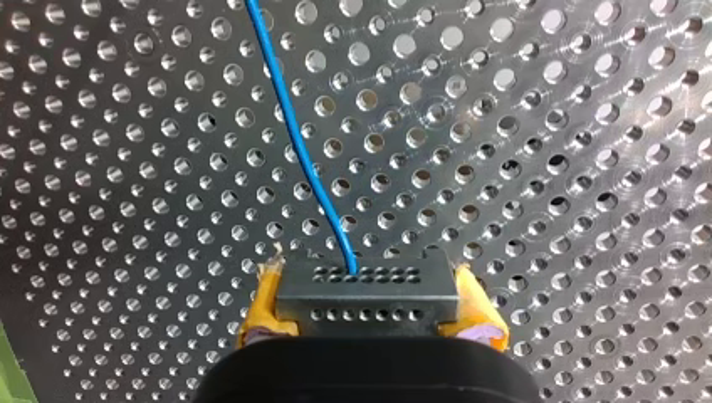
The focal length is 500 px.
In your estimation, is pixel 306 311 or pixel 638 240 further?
pixel 638 240

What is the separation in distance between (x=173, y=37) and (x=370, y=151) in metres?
0.104

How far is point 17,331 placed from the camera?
33.1cm

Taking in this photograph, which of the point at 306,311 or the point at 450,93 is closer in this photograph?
the point at 306,311

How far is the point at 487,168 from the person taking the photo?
0.232 meters

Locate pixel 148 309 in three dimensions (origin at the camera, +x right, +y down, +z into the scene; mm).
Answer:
(-125, 56, 303)

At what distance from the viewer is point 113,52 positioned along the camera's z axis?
0.795 ft

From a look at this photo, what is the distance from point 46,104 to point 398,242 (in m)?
0.193

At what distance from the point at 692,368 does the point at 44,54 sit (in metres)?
0.358

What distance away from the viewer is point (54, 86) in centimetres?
25.3

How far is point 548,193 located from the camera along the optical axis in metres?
0.232

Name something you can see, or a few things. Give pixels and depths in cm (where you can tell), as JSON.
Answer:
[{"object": "blue cable", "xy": [296, 133]}, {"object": "perforated table", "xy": [544, 168], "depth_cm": 22.8}]

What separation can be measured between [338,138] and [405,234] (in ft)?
0.194

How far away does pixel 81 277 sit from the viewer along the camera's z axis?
0.991 ft

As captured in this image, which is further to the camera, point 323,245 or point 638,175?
point 323,245

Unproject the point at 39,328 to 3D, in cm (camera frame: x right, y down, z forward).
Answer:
(-20.5, 7.2, 32.6)

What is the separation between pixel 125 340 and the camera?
31.7 centimetres

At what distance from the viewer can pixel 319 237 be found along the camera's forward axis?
0.263m
